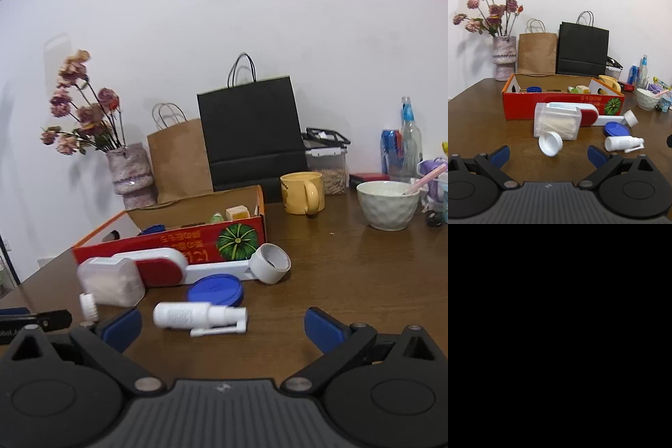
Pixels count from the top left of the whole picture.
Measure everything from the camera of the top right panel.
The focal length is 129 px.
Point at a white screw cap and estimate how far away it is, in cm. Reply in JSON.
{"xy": [550, 144], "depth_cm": 21.0}
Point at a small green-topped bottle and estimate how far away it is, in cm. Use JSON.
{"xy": [573, 89], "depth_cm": 46.2}
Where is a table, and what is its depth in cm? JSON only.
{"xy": [463, 131], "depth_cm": 24.6}
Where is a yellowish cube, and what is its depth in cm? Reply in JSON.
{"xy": [582, 89], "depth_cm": 47.2}
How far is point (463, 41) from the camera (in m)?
0.598
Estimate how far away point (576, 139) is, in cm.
25.5
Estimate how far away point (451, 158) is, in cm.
7.3
